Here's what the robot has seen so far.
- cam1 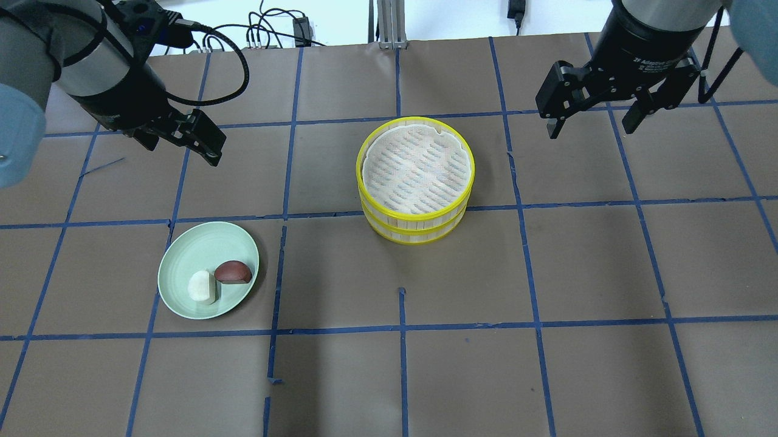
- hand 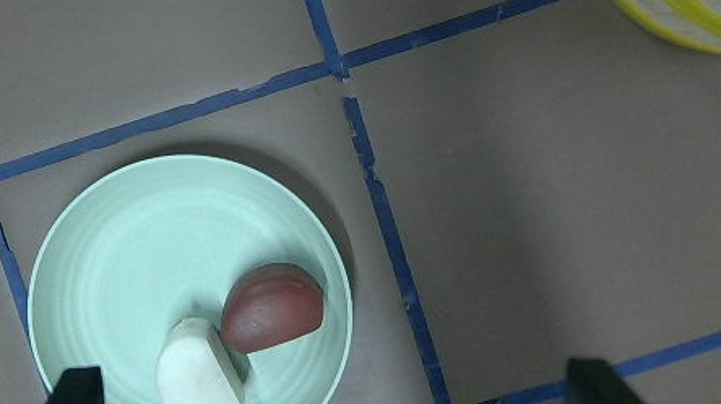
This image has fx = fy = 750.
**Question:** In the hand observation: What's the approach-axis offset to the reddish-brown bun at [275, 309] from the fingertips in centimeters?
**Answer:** 27.8

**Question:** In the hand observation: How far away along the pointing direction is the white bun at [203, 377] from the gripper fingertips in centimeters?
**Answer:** 27.8

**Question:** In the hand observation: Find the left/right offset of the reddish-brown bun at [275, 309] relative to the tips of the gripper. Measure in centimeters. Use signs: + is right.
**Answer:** -1.2

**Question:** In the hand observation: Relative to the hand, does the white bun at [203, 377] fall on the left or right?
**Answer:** left

